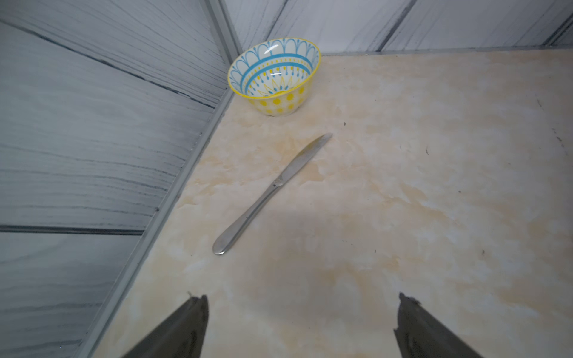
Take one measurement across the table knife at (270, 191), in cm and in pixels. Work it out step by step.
Physical size: about 17.7 cm
Edge pixels: (214, 253), (321, 136)
Apparent size = sqrt((321 - 214)^2 + (253 - 136)^2) = 159 px
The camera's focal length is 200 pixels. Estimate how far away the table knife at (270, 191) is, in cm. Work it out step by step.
Depth = focal length * physical size / apparent size = 200 * 17.7 / 159 = 22.3 cm
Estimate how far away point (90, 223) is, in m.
0.23
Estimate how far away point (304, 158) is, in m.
0.24
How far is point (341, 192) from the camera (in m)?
0.21
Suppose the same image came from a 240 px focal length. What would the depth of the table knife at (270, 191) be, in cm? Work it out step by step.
Depth = focal length * physical size / apparent size = 240 * 17.7 / 159 = 26.7 cm
